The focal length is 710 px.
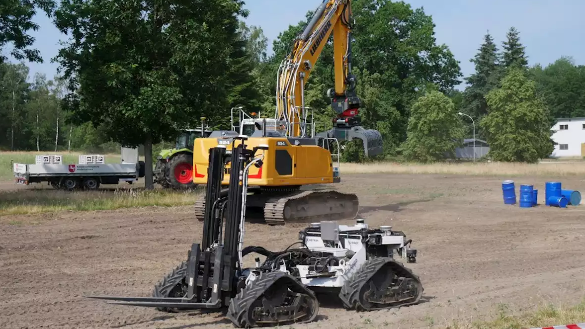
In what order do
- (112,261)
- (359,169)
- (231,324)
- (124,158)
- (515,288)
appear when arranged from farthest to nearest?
1. (359,169)
2. (124,158)
3. (112,261)
4. (515,288)
5. (231,324)

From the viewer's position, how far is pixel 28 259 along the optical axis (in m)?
12.8

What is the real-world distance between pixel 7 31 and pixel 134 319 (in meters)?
15.2

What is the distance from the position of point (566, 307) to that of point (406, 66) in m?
70.2

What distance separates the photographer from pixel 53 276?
11309 millimetres

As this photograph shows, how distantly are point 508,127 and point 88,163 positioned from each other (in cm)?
4742

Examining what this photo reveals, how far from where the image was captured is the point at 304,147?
17.8 meters

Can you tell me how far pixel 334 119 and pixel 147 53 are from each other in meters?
8.59

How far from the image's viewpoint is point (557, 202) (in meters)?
23.0

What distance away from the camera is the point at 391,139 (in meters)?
73.2

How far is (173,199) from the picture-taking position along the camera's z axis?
2302 cm

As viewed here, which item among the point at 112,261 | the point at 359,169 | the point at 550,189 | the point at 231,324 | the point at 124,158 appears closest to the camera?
the point at 231,324

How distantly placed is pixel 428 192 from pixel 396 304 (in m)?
20.7

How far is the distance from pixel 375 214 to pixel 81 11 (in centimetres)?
1198

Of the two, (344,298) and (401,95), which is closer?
(344,298)

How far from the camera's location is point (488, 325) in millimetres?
7646

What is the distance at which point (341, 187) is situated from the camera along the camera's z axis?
32.3 metres

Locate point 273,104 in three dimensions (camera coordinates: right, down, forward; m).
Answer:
(-1.73, -5.39, 63.30)

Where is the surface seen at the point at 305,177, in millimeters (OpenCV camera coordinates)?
(337, 331, 17882)

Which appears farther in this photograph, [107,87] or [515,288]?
[107,87]

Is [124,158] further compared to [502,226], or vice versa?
[124,158]

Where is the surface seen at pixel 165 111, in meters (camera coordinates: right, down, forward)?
(-4.37, -1.84, 24.40)

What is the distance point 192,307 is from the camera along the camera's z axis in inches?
307
